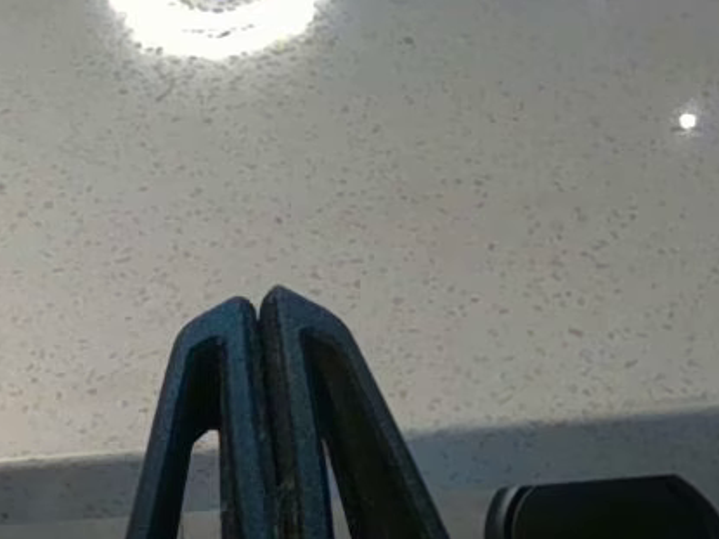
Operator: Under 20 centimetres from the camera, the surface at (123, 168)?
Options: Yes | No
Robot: No
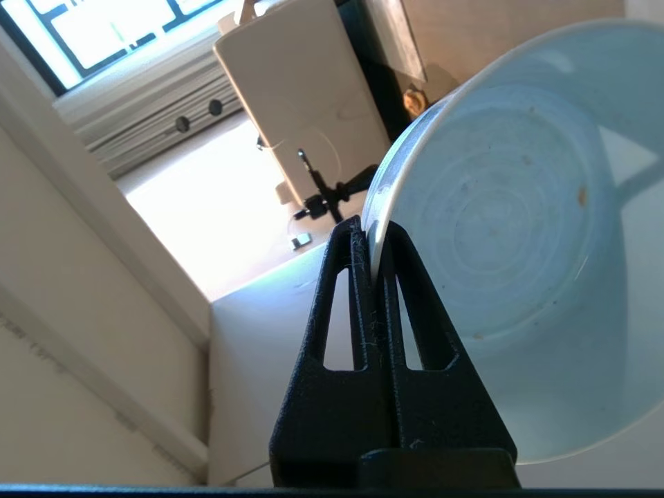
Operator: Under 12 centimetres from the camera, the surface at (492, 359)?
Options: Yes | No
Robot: No
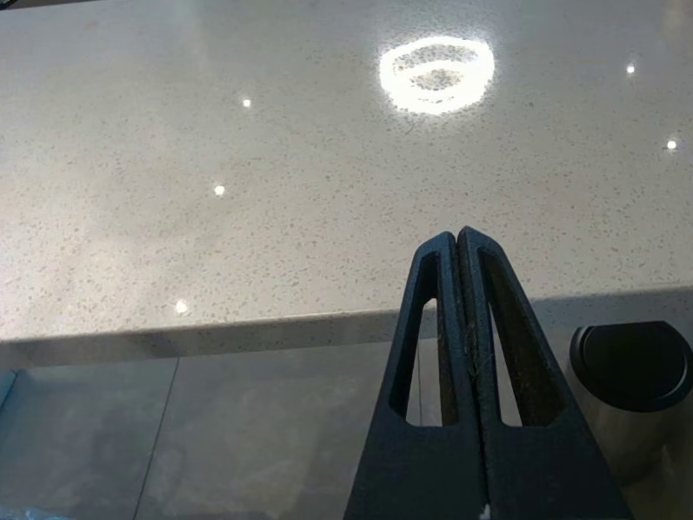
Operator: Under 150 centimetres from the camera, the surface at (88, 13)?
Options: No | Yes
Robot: Yes
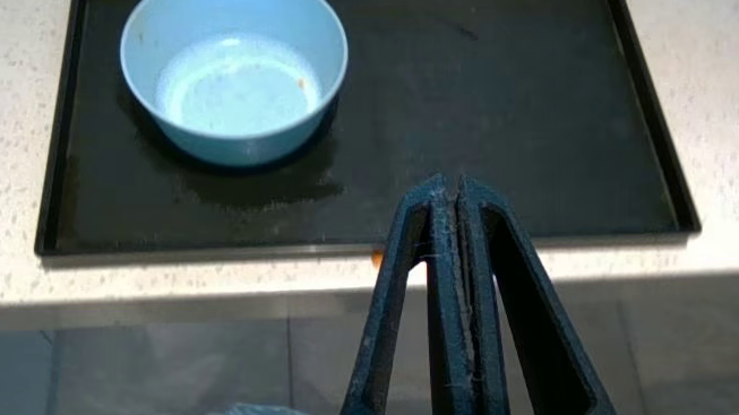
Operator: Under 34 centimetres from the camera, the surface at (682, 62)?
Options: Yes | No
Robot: No
